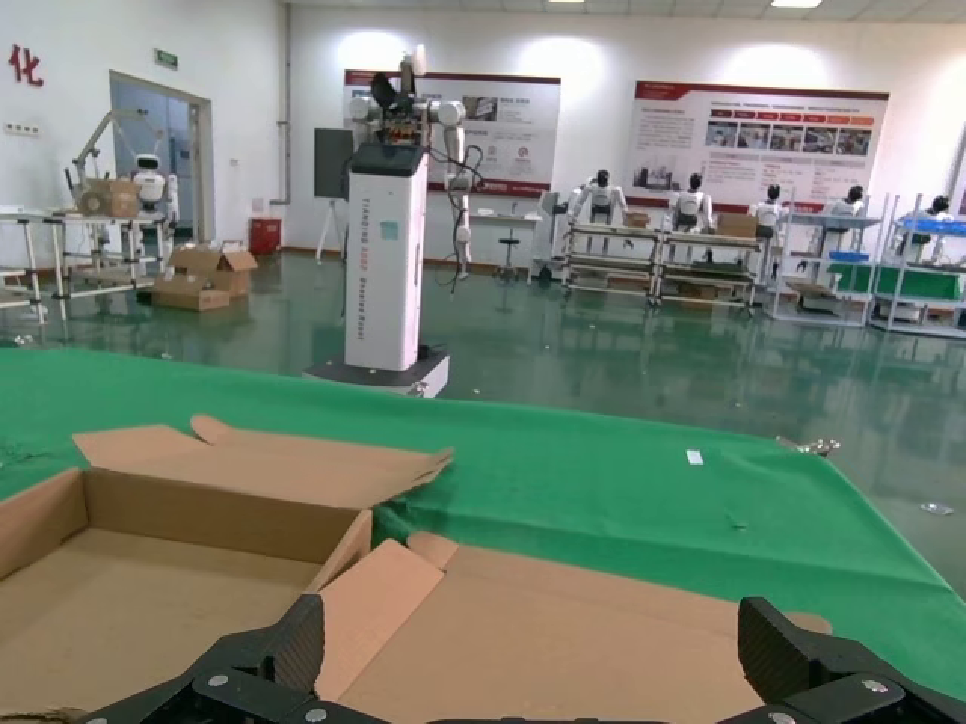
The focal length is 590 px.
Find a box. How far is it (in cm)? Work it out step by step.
Position in the image: (732, 225)
Opposite edges: (717, 223), (756, 227)
Apparent size = sqrt((756 - 717)^2 + (227 - 223)^2) = 39 px
Physical size ≈ 35.2 cm
Depth = focal length * physical size / apparent size = 590 * 35.2 / 39 = 532.5 cm
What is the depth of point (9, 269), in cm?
433.4
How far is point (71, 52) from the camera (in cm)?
472.0
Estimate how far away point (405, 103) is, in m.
2.54
